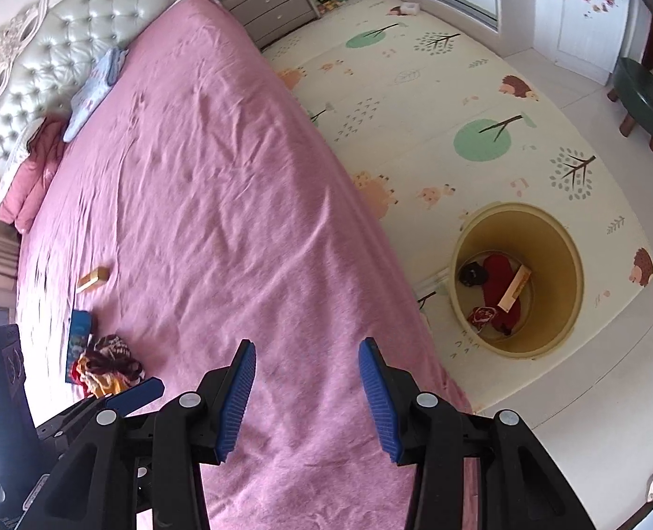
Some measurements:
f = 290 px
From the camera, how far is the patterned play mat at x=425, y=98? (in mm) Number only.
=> 854
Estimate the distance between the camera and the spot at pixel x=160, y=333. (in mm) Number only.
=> 345
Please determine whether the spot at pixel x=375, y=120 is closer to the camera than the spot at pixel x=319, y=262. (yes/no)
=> No
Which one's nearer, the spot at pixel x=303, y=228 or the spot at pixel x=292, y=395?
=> spot at pixel x=292, y=395
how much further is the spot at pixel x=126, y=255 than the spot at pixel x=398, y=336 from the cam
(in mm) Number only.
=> 157
